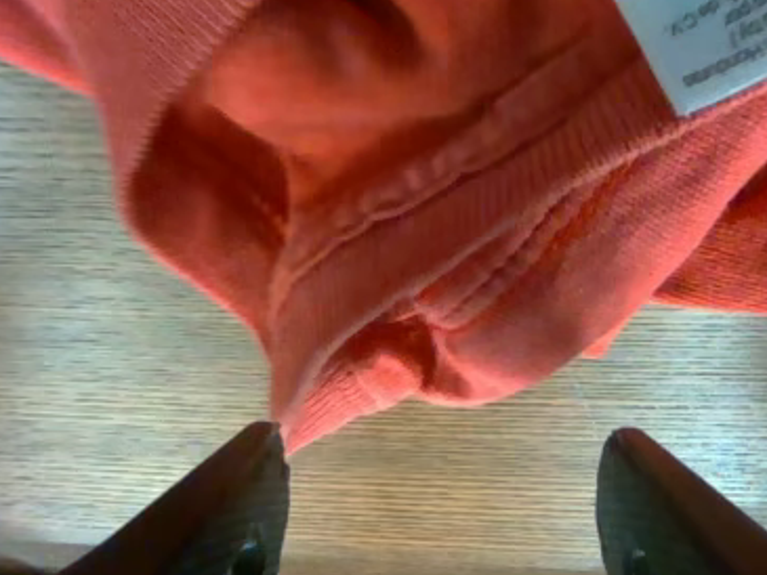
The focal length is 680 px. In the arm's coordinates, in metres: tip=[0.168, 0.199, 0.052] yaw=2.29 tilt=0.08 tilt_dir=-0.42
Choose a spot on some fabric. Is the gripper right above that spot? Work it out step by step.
Fabric: pixel (417, 173)
Going straight down, the gripper lands at: (449, 371)
Offset right in the picture ≈ -0.005 m
Offset up in the picture ≈ 0.035 m
Picture right, in the arm's axes = (cos(yaw), sin(yaw)) = (cos(2.29), sin(2.29)) = (-0.659, 0.752)
Picture up, in the arm's axes = (-sin(yaw), cos(yaw)) = (-0.752, -0.659)
Move = offset right · picture right + offset up · picture up = -0.005 · (-0.659, 0.752) + 0.035 · (-0.752, -0.659) = (-0.023, -0.027) m
New position = tip + move = (0.168, 0.199) + (-0.023, -0.027) = (0.145, 0.172) m
Distance to move = √((-0.023)² + (-0.027)²) = 0.035 m
Lined up (within 0.02 m)? 0.035 ≥ 0.02, so no
